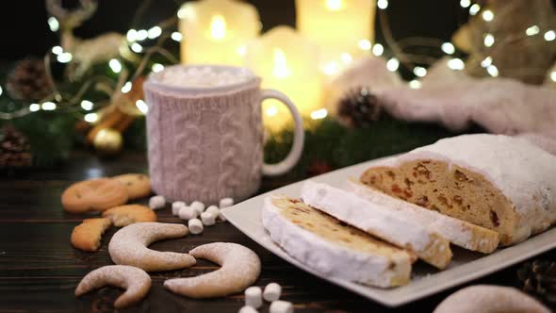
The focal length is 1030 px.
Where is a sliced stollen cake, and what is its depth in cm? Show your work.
Position in the image: (334, 244)
Opposite edges: (262, 212), (409, 278)
Span in pixels = √((409 − 262)² + (278 − 212)²) = 161 px
Actual span ≈ 10.5 cm
Depth = focal length × actual span / span in pixels = 1030 × 10.5 / 161 = 67.2 cm
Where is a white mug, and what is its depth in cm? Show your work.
Position in the image: (210, 135)
Opposite edges: (148, 125), (301, 150)
Span in pixels = √((301 − 148)² + (150 − 125)²) = 155 px
Actual span ≈ 12.2 cm
Depth = focal length × actual span / span in pixels = 1030 × 12.2 / 155 = 81.1 cm
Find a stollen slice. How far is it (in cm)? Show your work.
Position in the image: (379, 222)
Opposite edges: (302, 188), (450, 255)
Span in pixels = √((450 − 302)² + (255 − 188)²) = 162 px
Actual span ≈ 10.7 cm
Depth = focal length × actual span / span in pixels = 1030 × 10.7 / 162 = 68.0 cm
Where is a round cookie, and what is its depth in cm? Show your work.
Position in the image: (93, 195)
Opposite edges: (61, 200), (126, 190)
Span in pixels = √((126 − 61)² + (200 − 190)²) = 66 px
Actual span ≈ 5.3 cm
Depth = focal length × actual span / span in pixels = 1030 × 5.3 / 66 = 82.7 cm
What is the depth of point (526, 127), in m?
0.86
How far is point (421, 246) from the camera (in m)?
0.67
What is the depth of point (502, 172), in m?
0.72
